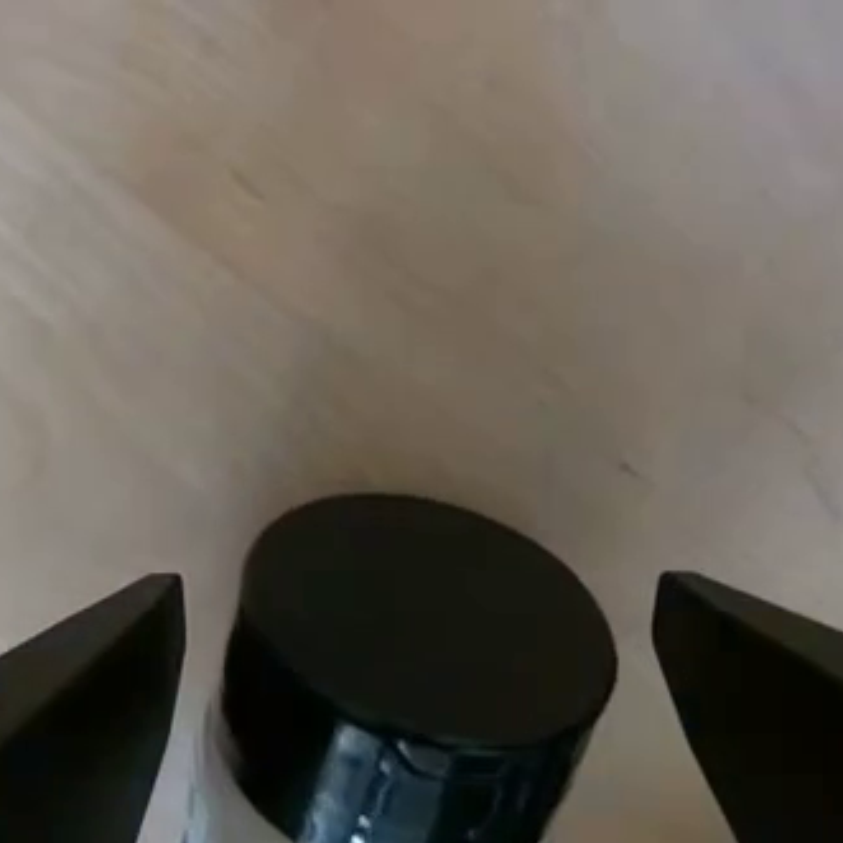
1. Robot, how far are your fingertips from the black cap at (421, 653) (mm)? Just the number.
19
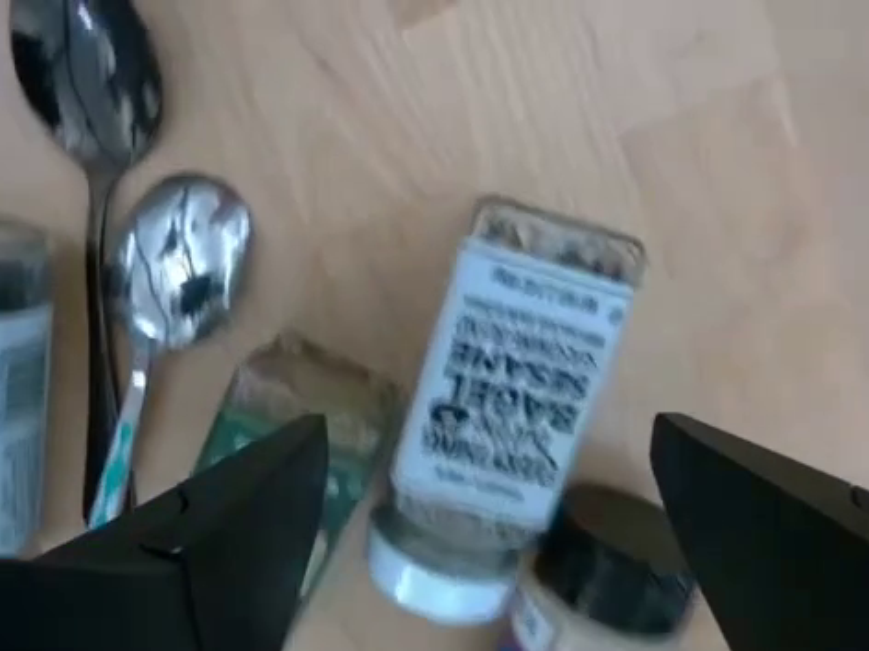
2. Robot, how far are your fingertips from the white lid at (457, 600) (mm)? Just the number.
69
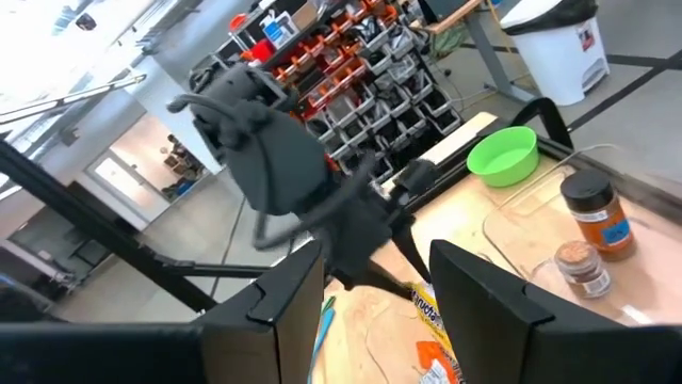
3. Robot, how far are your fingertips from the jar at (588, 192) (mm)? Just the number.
344
